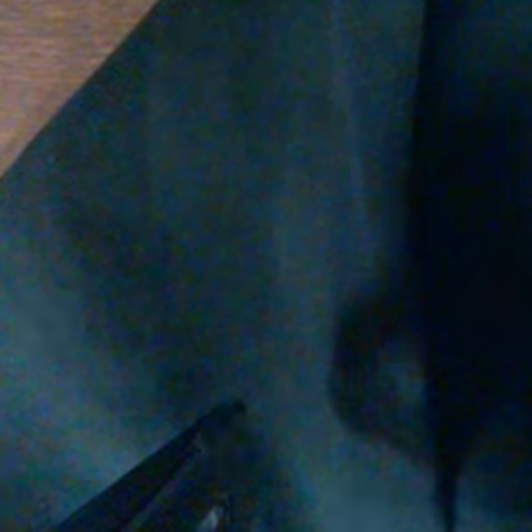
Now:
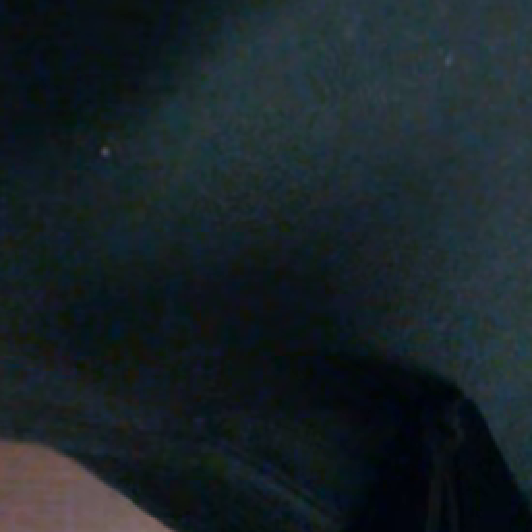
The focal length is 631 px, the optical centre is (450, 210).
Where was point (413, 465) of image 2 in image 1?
on the gripper
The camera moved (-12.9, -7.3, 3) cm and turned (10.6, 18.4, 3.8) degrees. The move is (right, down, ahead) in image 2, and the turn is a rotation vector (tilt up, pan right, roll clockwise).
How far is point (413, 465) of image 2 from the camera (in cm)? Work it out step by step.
In image 1: it moves with the camera, so can't triangulate
Depth ≈ 7.2 cm
